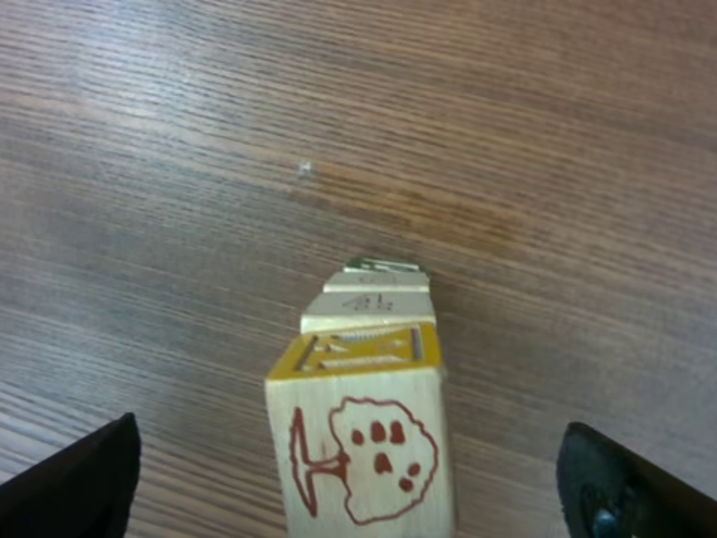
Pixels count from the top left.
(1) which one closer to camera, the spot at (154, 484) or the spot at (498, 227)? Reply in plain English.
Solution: I'd say the spot at (498, 227).
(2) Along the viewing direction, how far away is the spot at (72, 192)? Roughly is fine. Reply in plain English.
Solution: Roughly 8 inches.
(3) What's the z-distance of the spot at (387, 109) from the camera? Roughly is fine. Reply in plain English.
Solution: Around 7 inches.
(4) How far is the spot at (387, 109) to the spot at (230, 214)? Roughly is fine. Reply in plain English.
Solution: ~3 inches
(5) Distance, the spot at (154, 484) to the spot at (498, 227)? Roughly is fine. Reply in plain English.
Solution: The distance is about 8 inches.
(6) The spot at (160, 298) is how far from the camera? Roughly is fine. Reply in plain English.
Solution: It's roughly 8 inches from the lens.
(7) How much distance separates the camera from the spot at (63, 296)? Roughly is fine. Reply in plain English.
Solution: 8 inches from the camera.
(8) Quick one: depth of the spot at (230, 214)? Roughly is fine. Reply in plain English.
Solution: About 8 inches from the camera.
